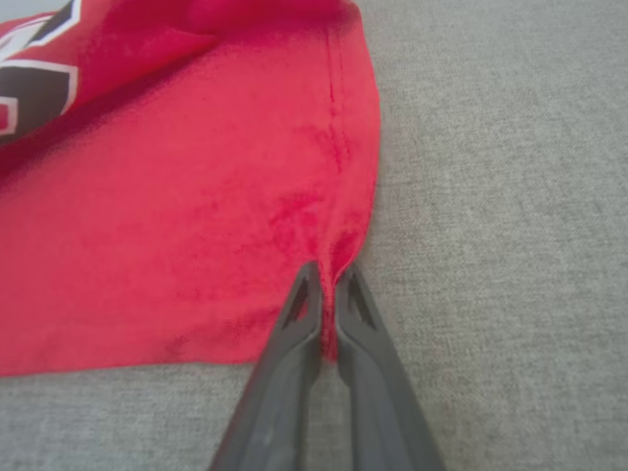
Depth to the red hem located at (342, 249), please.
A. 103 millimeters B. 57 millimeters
A
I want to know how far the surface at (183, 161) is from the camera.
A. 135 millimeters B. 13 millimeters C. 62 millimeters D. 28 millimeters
A
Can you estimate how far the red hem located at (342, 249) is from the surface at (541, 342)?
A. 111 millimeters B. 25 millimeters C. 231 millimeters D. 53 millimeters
D
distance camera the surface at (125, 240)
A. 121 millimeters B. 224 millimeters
A
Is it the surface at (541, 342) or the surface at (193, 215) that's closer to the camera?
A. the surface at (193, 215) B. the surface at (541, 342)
B
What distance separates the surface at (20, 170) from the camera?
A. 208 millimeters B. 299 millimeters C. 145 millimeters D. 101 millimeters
C
